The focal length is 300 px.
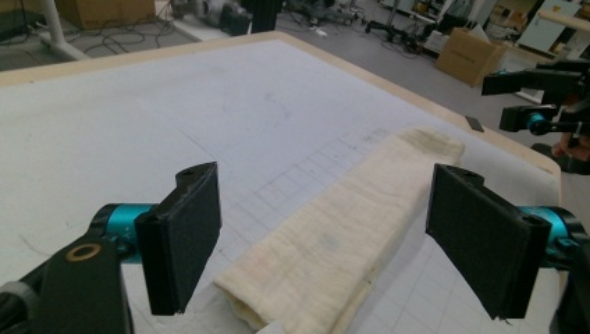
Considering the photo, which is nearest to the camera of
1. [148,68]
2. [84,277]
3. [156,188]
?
[84,277]

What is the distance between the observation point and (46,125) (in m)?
0.267

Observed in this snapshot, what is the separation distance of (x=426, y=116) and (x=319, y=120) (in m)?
0.185

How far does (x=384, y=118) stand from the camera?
417 millimetres

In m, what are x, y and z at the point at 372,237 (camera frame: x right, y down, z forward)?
(0.057, 0.052, 0.220)

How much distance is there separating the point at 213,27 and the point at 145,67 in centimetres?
211.2

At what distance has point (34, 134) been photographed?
256 mm

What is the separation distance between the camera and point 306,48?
58.7 centimetres

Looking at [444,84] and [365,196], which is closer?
[365,196]

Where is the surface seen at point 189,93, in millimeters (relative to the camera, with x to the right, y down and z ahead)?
(-124, -86, 358)

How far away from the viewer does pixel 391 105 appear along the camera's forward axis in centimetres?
45.7

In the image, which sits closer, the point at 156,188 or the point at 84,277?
the point at 84,277

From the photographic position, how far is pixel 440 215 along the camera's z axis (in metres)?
0.096

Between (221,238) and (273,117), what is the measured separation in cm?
18.0

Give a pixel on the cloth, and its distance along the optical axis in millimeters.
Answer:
(327, 244), 214 millimeters

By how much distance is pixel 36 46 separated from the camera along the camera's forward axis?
1588mm

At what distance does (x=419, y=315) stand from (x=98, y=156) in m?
0.278

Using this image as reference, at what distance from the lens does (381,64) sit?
8.390 feet
